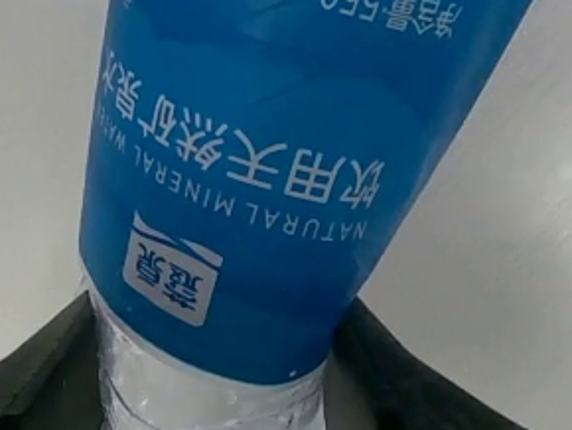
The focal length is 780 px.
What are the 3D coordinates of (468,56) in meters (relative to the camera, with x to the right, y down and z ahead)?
(0.024, -0.021, 0.102)

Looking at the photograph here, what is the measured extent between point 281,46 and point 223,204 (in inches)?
0.93

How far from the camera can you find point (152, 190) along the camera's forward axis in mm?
108

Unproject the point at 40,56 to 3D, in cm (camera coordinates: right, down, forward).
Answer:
(-8.0, -5.2, 24.9)

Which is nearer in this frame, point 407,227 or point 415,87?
point 415,87

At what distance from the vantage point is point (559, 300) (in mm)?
260

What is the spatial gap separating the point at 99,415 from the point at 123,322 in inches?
0.64

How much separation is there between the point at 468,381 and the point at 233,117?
0.20m

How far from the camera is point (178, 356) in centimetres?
12.2

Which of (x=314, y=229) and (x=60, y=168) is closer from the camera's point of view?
(x=314, y=229)

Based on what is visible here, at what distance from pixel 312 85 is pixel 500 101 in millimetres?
157

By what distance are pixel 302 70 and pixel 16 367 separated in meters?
0.05

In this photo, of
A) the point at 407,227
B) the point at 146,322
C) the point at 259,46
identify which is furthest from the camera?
the point at 407,227

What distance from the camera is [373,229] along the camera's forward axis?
0.12 meters

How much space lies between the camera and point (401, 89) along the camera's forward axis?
0.10 m

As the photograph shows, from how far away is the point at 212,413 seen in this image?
0.13m

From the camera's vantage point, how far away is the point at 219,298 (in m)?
0.12

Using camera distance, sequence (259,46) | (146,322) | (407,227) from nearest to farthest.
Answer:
(259,46) → (146,322) → (407,227)

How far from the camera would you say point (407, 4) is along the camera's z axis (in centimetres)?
9.3

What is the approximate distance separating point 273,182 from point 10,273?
0.20 meters

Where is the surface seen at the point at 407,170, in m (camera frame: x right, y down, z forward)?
(0.017, -0.006, 0.111)

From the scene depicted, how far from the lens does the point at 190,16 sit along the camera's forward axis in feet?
0.32

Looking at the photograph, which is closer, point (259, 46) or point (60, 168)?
point (259, 46)
